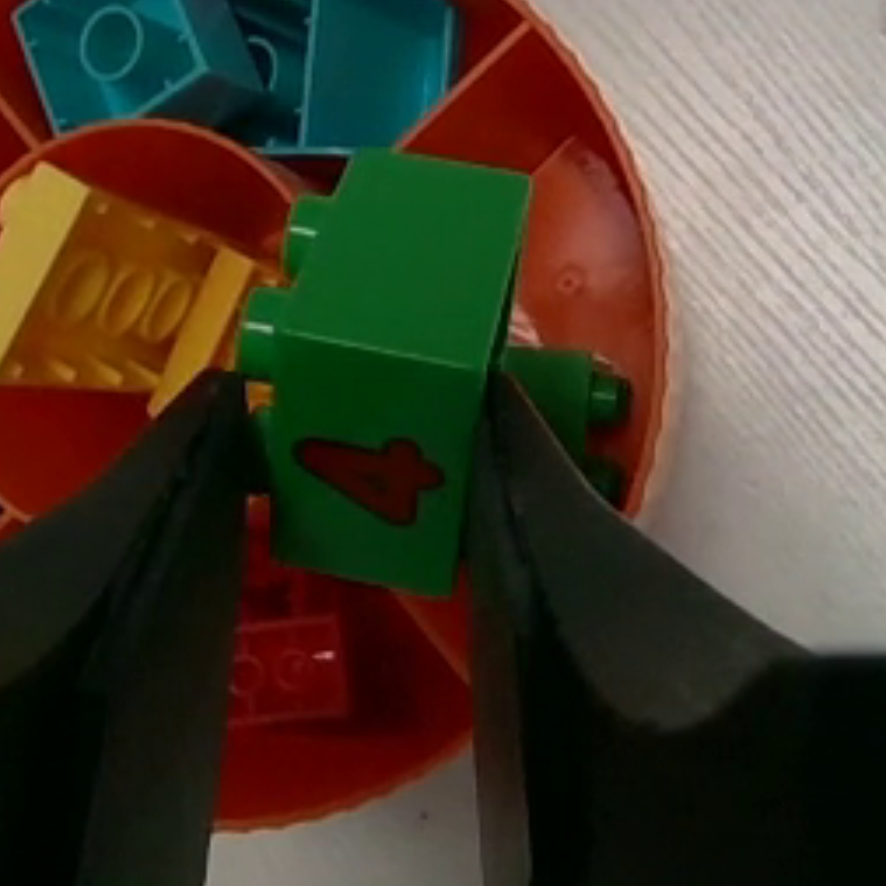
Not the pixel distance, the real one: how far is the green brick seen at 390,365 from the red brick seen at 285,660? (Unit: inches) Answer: Around 5 inches.
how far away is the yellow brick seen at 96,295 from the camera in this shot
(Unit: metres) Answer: 0.20 metres or so.
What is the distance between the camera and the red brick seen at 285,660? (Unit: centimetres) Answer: Around 23 centimetres.
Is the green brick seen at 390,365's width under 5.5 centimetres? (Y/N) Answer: Y
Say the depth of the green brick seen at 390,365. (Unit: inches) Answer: Estimated at 5 inches.
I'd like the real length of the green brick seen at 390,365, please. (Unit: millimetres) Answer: It measures roughly 44 millimetres.
